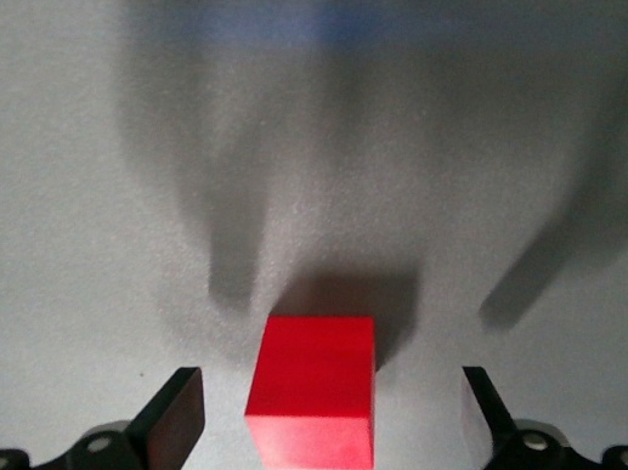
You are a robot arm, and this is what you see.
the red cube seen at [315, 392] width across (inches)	1.4
